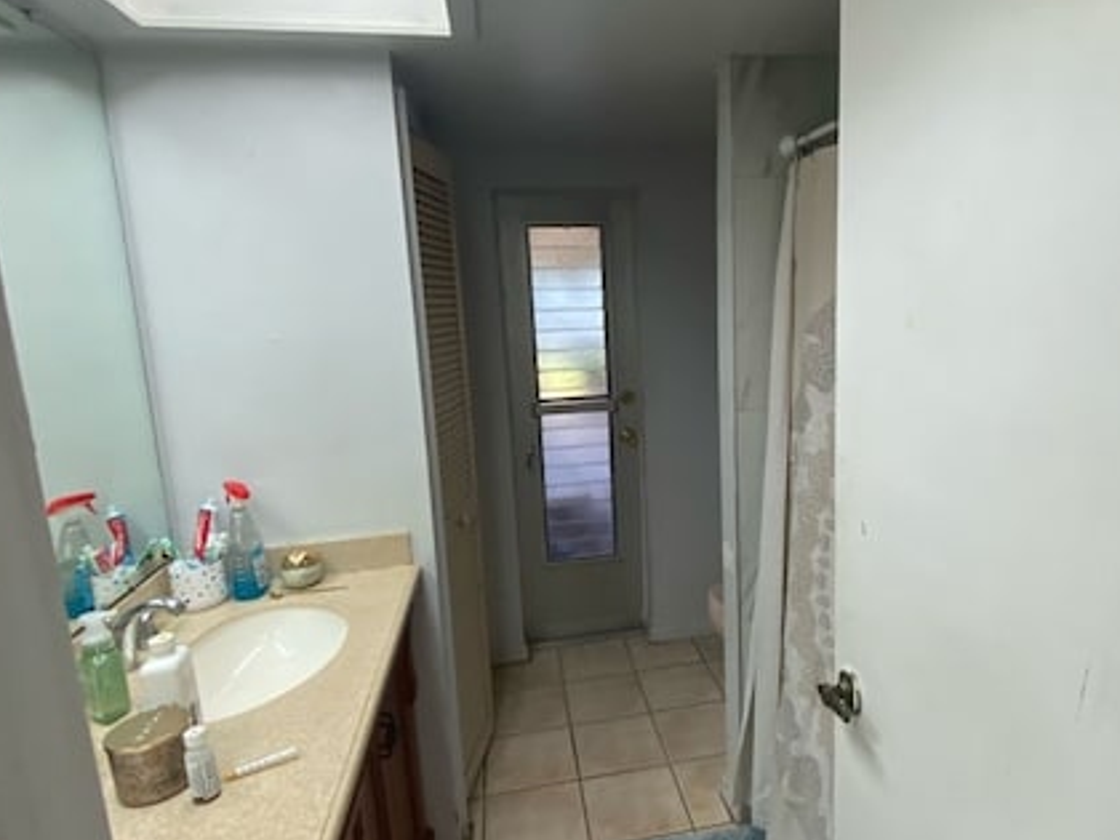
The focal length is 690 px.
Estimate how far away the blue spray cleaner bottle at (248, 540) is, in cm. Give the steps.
Edge pixels: (238, 479), (249, 601)
Physical size ≈ 28.5 cm
Size in the image = √((249 - 238)² + (601 - 479)²) = 122 px
Distance = focal length · physical size / size in the image = 690 · 28.5 / 122 = 161.2 cm
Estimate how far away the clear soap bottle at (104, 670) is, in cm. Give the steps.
Edge pixels: (93, 612), (112, 724)
Physical size ≈ 18.1 cm
Size in the image = √((112 - 93)² + (724 - 612)²) = 114 px
Distance = focal length · physical size / size in the image = 690 · 18.1 / 114 = 109.6 cm
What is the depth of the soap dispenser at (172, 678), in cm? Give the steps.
Edge pixels: (180, 642), (189, 722)
Physical size ≈ 12.3 cm
Size in the image = √((189 - 180)² + (722 - 642)²) = 81 px
Distance = focal length · physical size / size in the image = 690 · 12.3 / 81 = 104.8 cm
